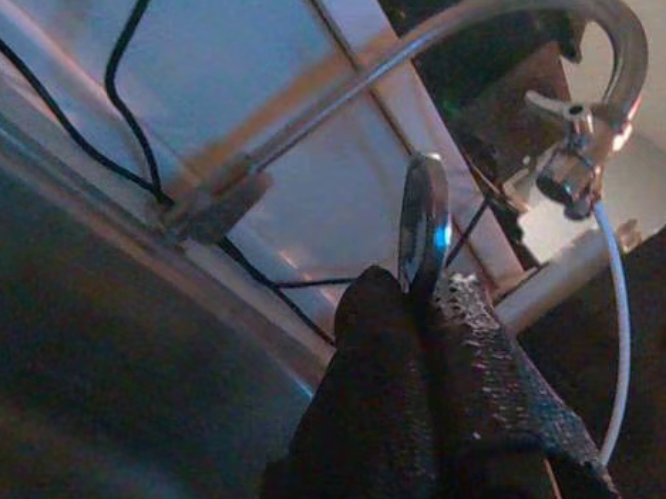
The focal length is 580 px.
Input: If you stretched a string from the spot at [19, 258] straight to the spot at [115, 13], how long would it be? Answer in metres. Number only.
Output: 0.167
Input: If you stretched a string from the spot at [473, 171] straight to the spot at [392, 425], how long would it be? Answer in metres. Number only.
Output: 0.500
Input: If you stretched a string from the spot at [510, 343] straight to the spot at [259, 185], how long would it be? Answer in metres. Number only.
Output: 0.363
Input: If I'm looking through this camera, how far away is the spot at [473, 171]? Answer in metres. Number only.
Output: 0.535
Input: What's the distance to the spot at [115, 13] from the camera position? Answer in metres. Number only.
Output: 0.381
